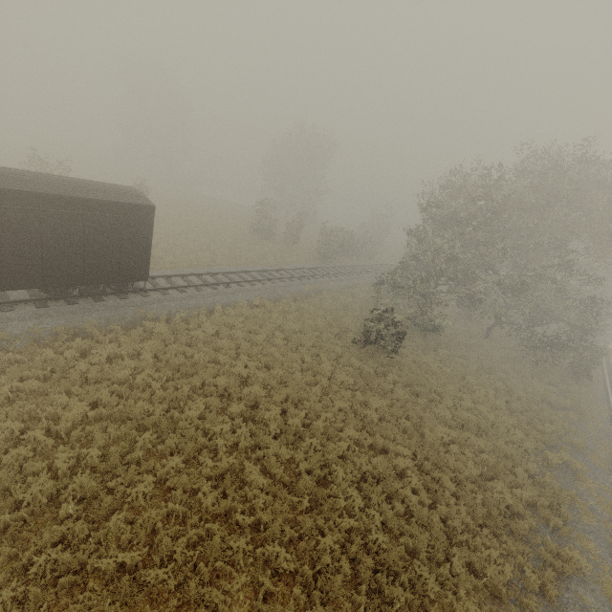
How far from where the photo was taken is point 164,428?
31.8 feet

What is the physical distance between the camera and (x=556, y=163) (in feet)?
65.2

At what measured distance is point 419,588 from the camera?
784 cm

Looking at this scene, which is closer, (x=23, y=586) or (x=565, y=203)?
(x=23, y=586)

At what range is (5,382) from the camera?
9.51 metres

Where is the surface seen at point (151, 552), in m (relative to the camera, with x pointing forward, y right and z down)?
(7.04, -3.55, 5.67)

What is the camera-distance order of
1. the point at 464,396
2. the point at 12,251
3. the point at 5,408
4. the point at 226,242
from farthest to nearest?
the point at 226,242 → the point at 464,396 → the point at 12,251 → the point at 5,408

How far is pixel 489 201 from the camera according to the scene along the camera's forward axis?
18547 millimetres

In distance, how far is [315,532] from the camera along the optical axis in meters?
8.41

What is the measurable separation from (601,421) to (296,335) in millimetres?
19704

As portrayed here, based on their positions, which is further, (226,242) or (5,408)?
(226,242)

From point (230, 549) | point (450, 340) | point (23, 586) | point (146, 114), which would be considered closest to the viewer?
point (23, 586)

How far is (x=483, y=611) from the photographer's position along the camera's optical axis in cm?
779

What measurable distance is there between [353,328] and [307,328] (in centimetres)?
351

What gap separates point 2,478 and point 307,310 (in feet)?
53.5

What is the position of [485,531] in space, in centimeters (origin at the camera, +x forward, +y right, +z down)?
(973, 570, 716)

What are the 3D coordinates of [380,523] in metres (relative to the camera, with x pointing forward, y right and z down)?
(9.24, 2.24, 6.57)

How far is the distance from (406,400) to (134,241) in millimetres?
14870

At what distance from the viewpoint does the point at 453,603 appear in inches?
305

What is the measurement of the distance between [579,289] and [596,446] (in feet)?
40.3

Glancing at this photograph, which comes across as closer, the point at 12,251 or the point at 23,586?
the point at 23,586

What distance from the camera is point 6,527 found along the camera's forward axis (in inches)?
264

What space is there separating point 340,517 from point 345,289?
67.1ft
